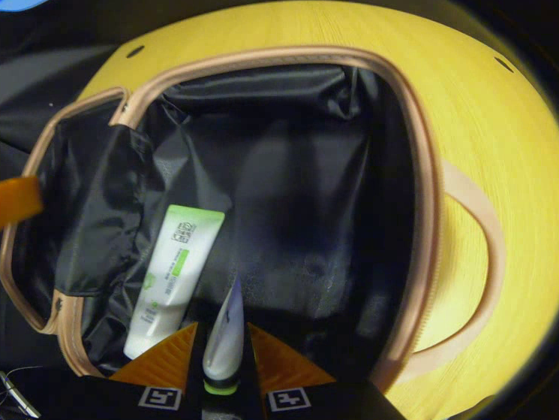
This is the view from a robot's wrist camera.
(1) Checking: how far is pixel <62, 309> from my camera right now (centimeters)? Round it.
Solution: I'd estimate 11 cm.
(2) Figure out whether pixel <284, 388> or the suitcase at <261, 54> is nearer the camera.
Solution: Pixel <284, 388>, I think.
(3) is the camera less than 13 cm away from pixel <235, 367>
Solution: Yes.
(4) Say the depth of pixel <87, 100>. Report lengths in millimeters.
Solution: Close to 214 mm.
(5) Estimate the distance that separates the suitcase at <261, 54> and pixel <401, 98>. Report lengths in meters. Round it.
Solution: They're about 0.11 m apart.
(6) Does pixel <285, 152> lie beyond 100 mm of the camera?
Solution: Yes.
